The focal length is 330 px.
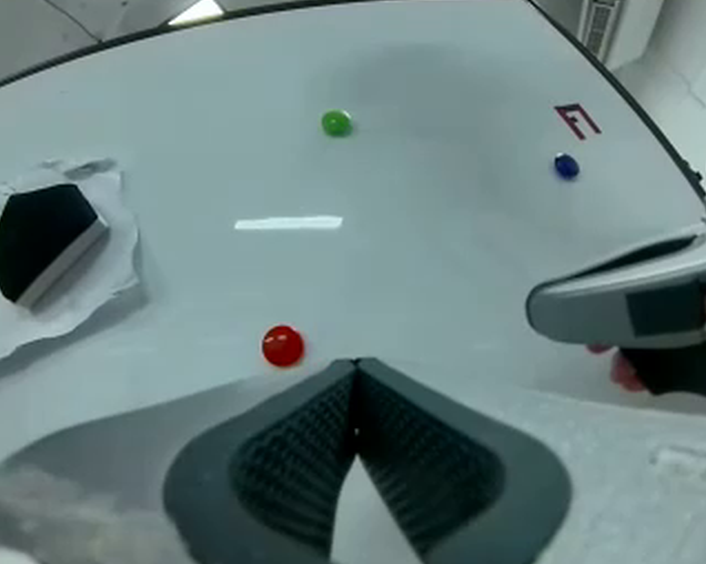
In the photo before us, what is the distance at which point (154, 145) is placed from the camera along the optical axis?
299 millimetres

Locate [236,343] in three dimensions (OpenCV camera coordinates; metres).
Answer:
(-0.087, 0.049, 0.255)

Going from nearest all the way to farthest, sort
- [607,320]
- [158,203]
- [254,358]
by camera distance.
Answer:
[607,320] → [254,358] → [158,203]

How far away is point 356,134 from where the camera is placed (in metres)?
0.317

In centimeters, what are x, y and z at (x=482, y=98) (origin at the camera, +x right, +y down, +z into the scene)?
(16.0, -21.1, 34.4)

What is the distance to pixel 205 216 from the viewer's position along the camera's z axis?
28.2cm

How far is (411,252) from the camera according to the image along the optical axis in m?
0.284

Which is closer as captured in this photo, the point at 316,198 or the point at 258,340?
the point at 258,340

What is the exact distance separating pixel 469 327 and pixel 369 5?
1.567 ft

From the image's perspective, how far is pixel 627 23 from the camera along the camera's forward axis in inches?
70.40

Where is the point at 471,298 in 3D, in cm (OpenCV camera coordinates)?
(9.7, 1.6, 27.5)

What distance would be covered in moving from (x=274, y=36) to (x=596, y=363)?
20.47 inches

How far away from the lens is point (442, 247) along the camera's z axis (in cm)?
28.7

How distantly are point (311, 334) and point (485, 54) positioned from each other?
424 mm

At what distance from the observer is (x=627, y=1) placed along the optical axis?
160.3 centimetres

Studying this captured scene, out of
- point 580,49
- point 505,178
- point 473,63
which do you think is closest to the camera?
point 505,178

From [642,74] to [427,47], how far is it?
4.133 m

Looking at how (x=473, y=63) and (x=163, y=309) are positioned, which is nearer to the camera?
(x=163, y=309)

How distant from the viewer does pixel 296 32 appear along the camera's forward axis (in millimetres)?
366

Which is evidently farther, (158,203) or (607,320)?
(158,203)

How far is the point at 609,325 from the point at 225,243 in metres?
0.268

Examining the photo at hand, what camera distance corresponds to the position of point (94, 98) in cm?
31.4

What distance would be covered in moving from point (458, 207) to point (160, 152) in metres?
0.306
